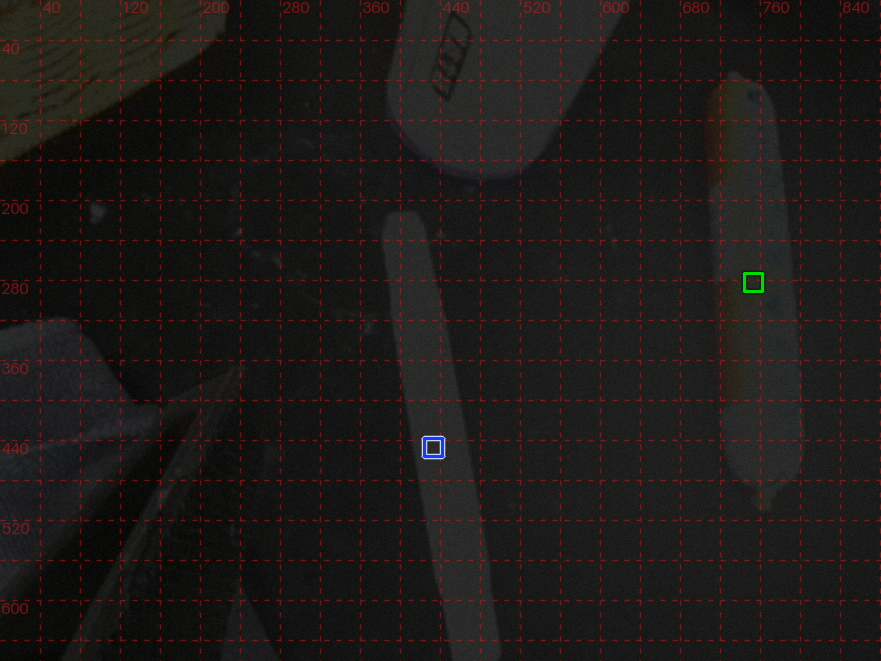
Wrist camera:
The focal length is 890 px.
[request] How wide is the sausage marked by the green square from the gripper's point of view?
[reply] 2.8 cm
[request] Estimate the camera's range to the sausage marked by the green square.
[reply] 31.8 cm
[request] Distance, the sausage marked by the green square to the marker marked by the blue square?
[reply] 13.0 cm
